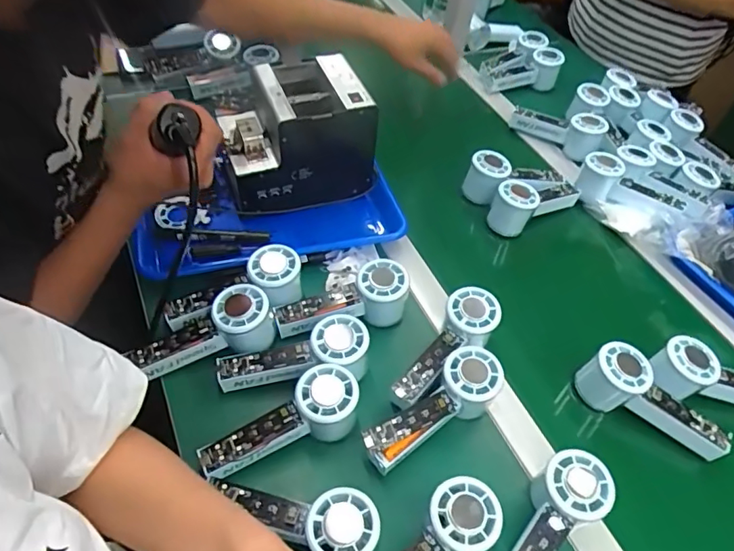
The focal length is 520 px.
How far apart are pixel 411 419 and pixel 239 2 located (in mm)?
657

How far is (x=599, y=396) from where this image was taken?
0.57m

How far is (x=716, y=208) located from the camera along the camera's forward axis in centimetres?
75.6

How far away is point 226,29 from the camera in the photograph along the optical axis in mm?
863

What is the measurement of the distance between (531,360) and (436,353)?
419 millimetres

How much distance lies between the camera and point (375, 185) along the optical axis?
0.71 metres

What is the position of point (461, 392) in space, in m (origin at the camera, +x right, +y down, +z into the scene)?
(0.090, 0.112, 0.502)

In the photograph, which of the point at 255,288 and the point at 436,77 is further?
the point at 436,77

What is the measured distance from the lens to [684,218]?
0.75 meters

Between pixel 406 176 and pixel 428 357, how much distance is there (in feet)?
2.62

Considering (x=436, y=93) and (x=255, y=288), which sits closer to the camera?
(x=255, y=288)

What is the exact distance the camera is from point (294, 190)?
2.217ft

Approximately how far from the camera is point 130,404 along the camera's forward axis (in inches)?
14.34

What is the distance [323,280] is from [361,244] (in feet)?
0.22

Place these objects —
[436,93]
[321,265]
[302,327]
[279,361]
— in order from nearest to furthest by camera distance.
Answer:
[279,361], [302,327], [321,265], [436,93]

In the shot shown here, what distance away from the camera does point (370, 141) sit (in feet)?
2.23

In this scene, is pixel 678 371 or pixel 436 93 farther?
pixel 436 93

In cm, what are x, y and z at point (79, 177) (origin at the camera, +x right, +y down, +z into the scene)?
(-32.2, -11.0, 58.6)

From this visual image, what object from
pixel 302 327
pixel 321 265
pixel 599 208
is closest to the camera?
pixel 302 327

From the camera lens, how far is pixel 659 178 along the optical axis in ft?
2.59

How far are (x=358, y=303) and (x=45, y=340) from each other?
320mm

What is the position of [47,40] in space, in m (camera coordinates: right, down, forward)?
(-0.321, -0.236, 0.525)

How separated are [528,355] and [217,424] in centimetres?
58.7
